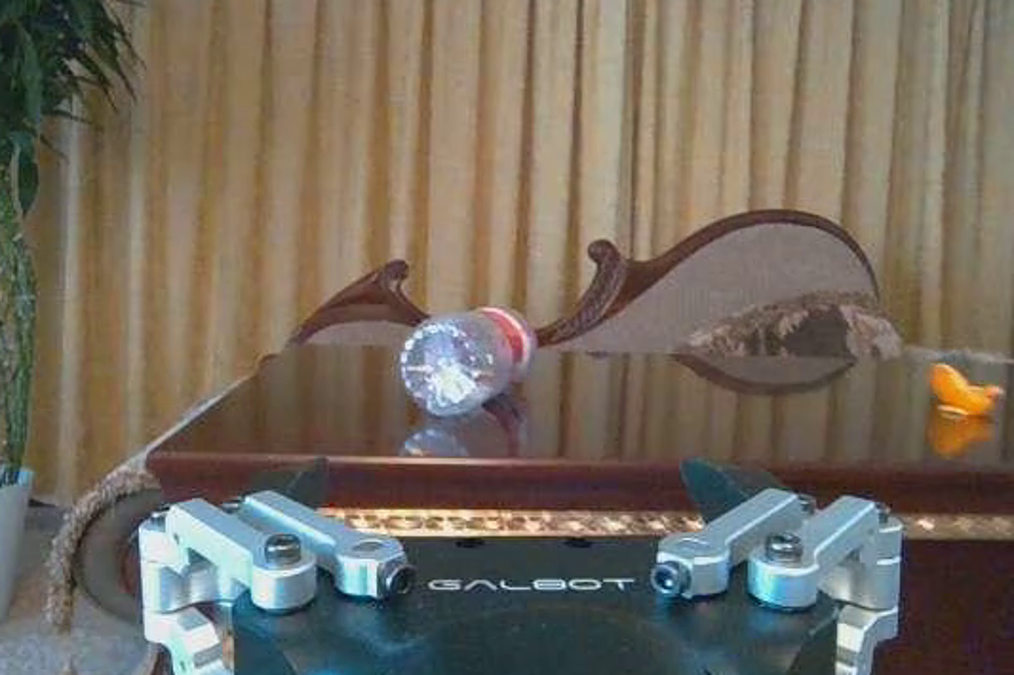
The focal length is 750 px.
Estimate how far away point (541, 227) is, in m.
2.514
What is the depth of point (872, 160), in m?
2.652
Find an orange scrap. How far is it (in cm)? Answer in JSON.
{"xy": [961, 388], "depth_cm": 55.1}
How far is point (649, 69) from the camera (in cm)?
255.4
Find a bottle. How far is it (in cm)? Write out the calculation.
Position in the image: (463, 360)
Opposite edges: (460, 313), (477, 409)
Apparent size = √((477 - 460)² + (409 - 313)²) = 97 px
True size ≈ 6.3 cm
Distance from the camera = focal length · true size / apparent size = 750 · 6.3 / 97 = 48.7 cm
